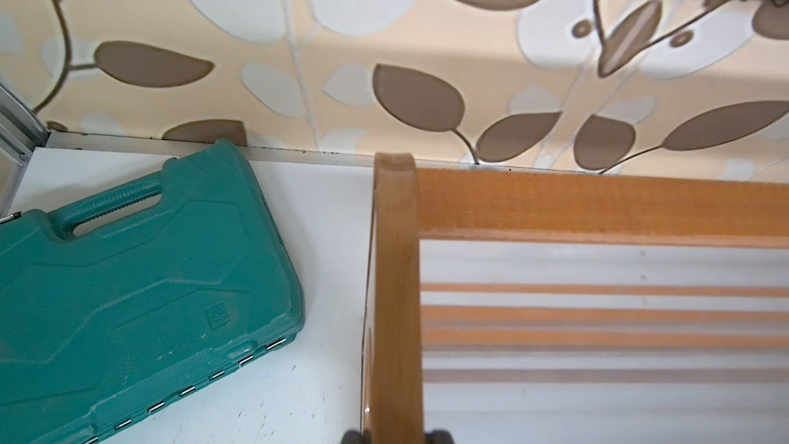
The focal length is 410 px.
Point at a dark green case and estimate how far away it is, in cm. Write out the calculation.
Location: (111, 319)
Opposite edges: (67, 205), (154, 411)
Size in the image = sqrt((154 - 67)^2 + (411 - 205)^2) = 224 px
Physical size ≈ 19.5 cm
Depth = focal length * physical size / size in the image = 410 * 19.5 / 224 = 35.7 cm
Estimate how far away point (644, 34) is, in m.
0.346
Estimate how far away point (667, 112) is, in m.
0.427
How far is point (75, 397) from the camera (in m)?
0.302
